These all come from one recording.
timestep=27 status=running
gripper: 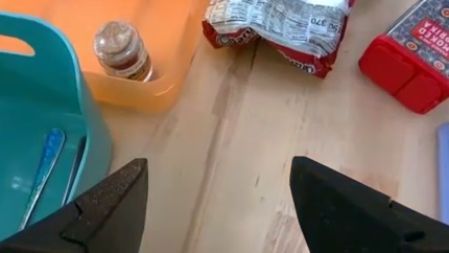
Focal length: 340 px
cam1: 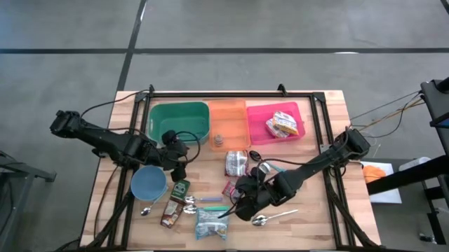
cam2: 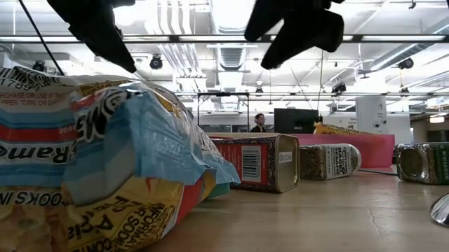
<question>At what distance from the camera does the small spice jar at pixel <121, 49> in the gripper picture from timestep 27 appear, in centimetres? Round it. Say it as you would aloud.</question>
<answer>twenty-six centimetres</answer>
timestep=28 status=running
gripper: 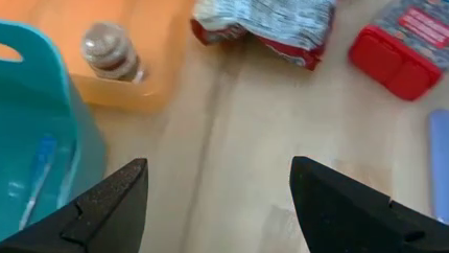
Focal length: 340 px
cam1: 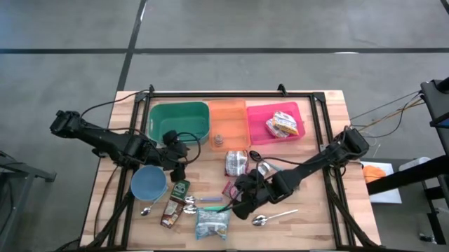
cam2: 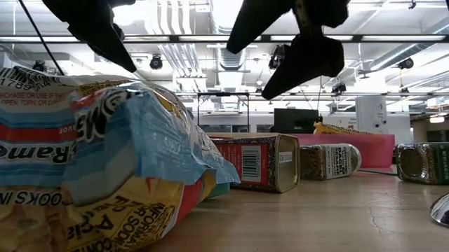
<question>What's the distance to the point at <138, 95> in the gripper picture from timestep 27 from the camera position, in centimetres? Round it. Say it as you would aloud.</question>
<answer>twenty-seven centimetres</answer>
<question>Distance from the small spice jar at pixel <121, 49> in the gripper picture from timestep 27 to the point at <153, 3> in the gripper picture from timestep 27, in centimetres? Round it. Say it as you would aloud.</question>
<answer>eleven centimetres</answer>
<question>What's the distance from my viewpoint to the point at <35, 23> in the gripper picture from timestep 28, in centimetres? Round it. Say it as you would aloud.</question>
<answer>thirty-three centimetres</answer>
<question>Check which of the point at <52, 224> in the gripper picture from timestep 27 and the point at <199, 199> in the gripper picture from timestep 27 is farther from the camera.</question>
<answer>the point at <199, 199> in the gripper picture from timestep 27</answer>
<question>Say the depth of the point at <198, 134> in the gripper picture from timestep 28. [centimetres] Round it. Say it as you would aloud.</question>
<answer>twenty-nine centimetres</answer>
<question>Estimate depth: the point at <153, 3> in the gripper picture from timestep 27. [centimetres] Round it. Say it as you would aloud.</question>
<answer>thirty-four centimetres</answer>
